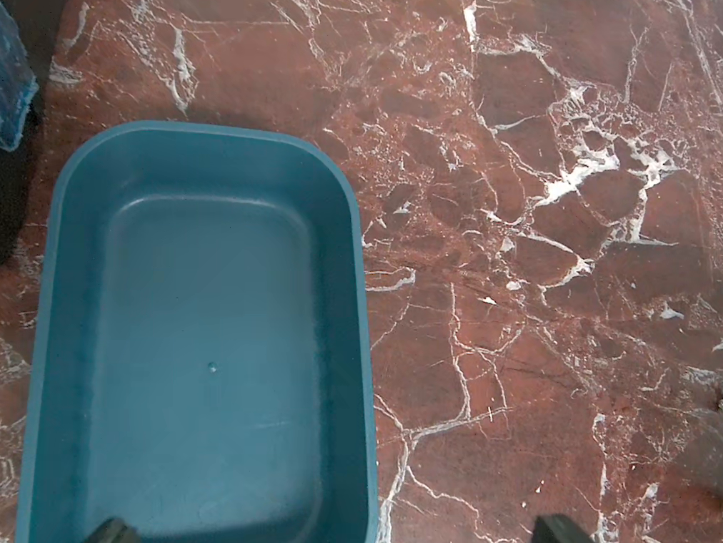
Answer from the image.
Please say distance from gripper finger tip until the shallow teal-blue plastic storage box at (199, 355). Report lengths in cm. 22.1 centimetres
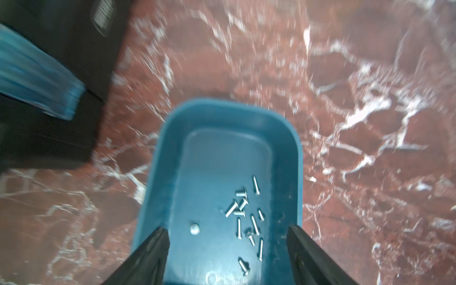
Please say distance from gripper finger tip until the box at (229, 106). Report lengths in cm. 13.2 centimetres
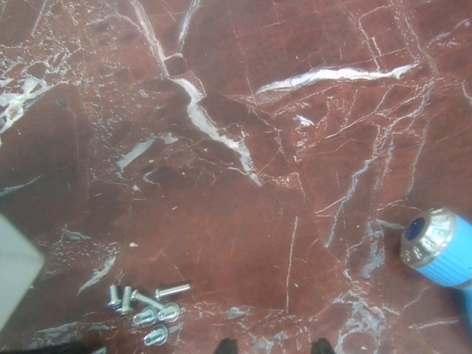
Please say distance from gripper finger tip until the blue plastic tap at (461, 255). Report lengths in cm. 11.1 centimetres
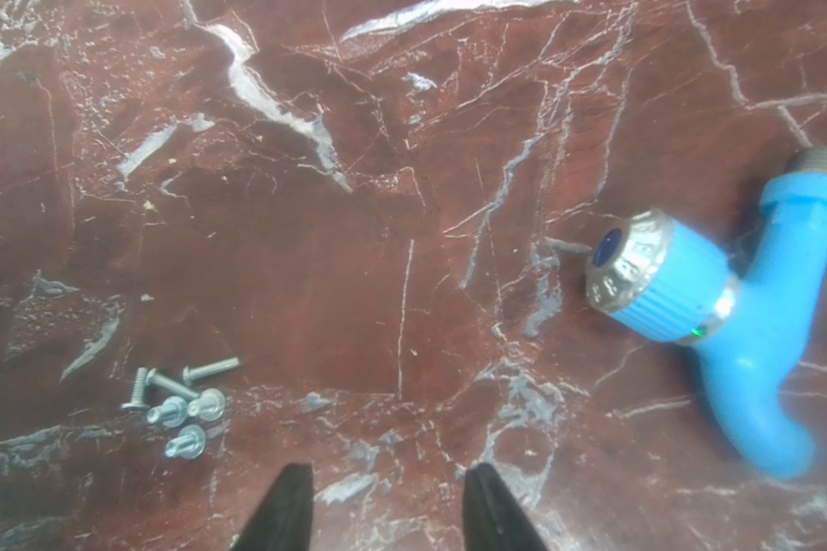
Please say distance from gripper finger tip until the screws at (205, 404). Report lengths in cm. 10.7 centimetres
